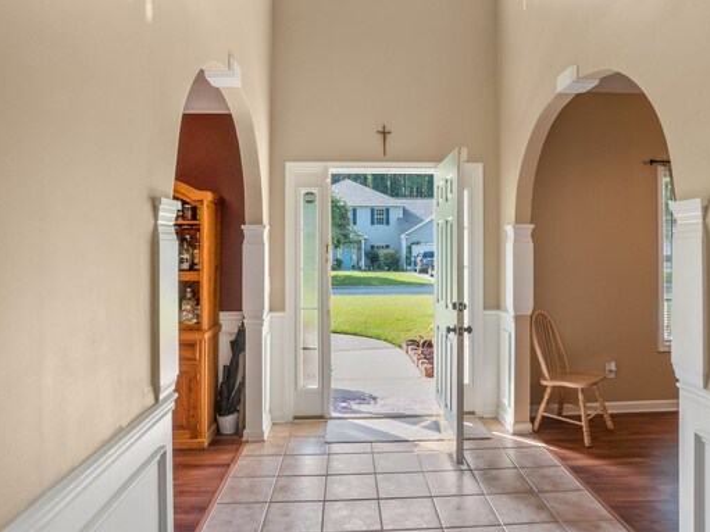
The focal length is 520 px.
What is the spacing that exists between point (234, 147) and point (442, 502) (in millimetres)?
3207

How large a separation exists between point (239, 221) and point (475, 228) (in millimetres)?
2015

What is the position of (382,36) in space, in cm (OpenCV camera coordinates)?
(24, -195, 446)

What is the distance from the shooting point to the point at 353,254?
18.4m

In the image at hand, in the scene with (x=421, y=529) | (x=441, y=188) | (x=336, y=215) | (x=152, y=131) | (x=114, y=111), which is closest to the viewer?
(x=114, y=111)

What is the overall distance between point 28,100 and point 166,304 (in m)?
0.91

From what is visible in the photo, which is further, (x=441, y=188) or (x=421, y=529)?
(x=441, y=188)

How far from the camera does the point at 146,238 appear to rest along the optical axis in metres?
1.76

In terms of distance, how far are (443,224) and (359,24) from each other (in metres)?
1.88

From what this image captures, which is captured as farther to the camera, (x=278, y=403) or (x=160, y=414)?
(x=278, y=403)

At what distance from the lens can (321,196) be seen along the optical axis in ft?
14.6

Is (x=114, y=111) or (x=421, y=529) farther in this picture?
(x=421, y=529)

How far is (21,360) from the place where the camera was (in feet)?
3.63

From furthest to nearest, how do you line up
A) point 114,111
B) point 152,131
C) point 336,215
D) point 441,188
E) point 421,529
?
point 336,215
point 441,188
point 421,529
point 152,131
point 114,111

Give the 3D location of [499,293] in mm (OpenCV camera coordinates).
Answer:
(1249, 240, 4457)

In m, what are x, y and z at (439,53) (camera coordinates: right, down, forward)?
(0.73, -1.82, 4.47)

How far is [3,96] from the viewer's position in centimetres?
104

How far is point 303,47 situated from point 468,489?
362 cm

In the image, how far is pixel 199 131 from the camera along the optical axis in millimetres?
4477

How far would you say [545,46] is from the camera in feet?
11.2

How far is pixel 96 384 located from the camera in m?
1.43

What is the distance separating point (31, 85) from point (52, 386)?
67cm

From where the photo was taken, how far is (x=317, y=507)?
116 inches
